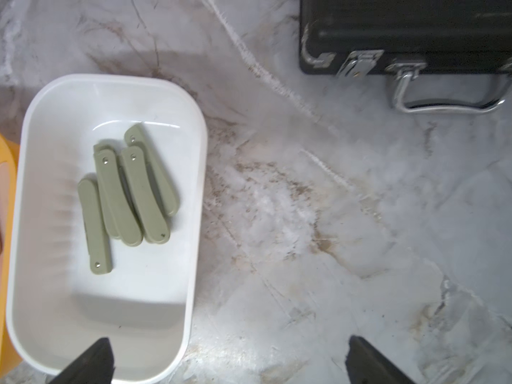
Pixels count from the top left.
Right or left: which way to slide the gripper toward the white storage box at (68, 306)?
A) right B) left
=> B
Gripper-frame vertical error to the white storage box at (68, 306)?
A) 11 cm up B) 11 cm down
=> B
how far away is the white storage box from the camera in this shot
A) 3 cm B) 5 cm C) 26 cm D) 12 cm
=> C
